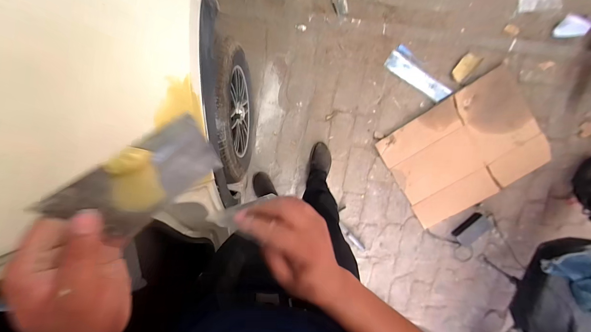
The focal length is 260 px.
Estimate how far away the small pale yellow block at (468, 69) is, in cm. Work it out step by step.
Edges: (476, 55), (453, 80)
True size ≈ 16.5 cm
Apparent size = √((476 − 453)² + (80 − 55)²) = 34 px
Depth = focal length × true size ÷ apparent size = 260 × 16.5 ÷ 34 = 126.2 cm
